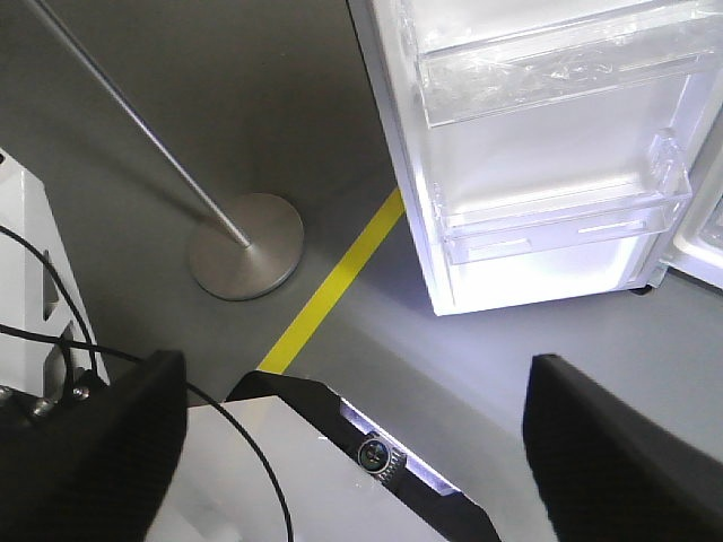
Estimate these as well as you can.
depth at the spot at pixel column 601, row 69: 0.44 m
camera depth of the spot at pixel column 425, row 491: 0.91 m
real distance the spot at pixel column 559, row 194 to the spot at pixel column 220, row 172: 0.99 m
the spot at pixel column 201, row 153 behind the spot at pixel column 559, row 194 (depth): 0.82 m
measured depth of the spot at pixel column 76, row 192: 1.57 m
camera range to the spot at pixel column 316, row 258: 1.26 m
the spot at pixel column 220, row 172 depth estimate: 1.46 m
